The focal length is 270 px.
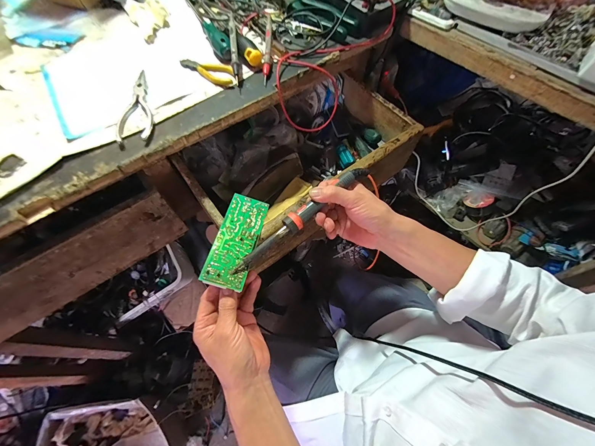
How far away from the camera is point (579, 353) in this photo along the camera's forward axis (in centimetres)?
22.4

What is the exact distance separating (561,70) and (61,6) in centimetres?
84.7

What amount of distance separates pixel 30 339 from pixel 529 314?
0.918m

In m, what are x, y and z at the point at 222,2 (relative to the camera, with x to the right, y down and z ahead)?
(-0.141, -0.414, 0.501)

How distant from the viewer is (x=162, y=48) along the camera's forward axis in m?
0.449

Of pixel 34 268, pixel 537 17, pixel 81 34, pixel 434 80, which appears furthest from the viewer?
pixel 434 80

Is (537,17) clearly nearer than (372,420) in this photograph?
No

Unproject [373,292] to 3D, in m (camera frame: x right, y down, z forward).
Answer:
(0.169, 0.153, 0.590)

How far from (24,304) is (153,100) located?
14.33 inches

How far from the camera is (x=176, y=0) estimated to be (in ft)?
1.650

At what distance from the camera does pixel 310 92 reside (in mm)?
603

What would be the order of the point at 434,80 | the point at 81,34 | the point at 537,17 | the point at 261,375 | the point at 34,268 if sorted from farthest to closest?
1. the point at 434,80
2. the point at 81,34
3. the point at 537,17
4. the point at 34,268
5. the point at 261,375

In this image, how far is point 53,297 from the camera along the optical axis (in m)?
0.428

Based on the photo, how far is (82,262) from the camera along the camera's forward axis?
41.2 centimetres

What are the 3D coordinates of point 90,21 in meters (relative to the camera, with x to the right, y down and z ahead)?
(-0.369, -0.360, 0.478)

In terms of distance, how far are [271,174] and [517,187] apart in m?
0.650

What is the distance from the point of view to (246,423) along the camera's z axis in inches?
11.78

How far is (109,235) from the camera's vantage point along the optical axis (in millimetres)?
408

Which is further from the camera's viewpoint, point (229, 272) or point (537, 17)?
point (537, 17)

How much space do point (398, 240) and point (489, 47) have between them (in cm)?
36.6

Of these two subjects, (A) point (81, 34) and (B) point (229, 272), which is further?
(A) point (81, 34)

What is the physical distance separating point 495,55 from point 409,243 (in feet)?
1.143

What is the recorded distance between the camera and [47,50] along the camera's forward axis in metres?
0.450
